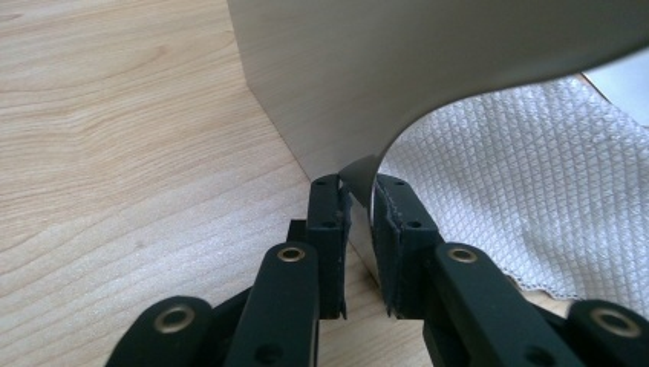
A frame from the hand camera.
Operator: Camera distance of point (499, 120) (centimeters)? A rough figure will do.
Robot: I'd say 16 centimeters.
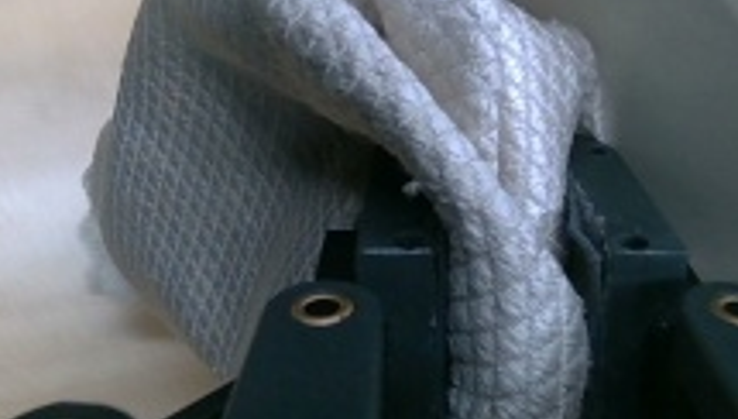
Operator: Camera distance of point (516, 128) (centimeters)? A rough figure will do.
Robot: I'd say 9 centimeters.
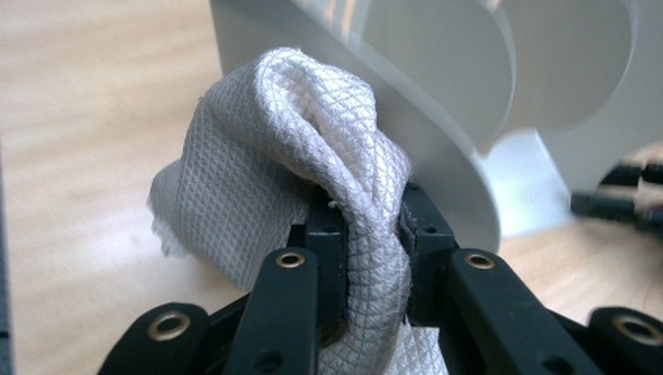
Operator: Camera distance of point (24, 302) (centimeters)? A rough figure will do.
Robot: I'd say 20 centimeters.
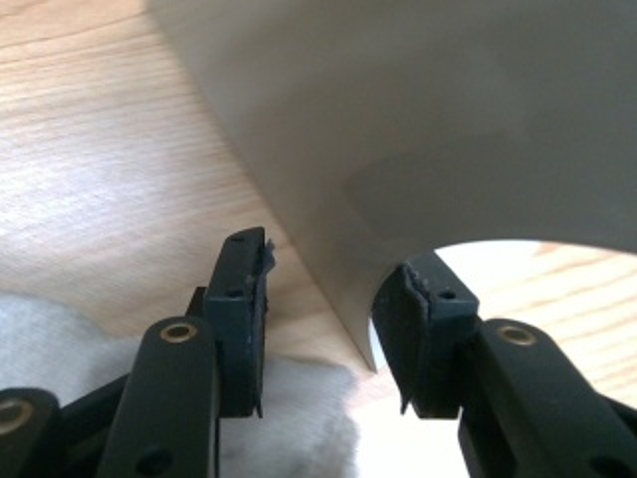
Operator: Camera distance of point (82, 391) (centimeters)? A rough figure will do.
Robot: I'd say 10 centimeters.
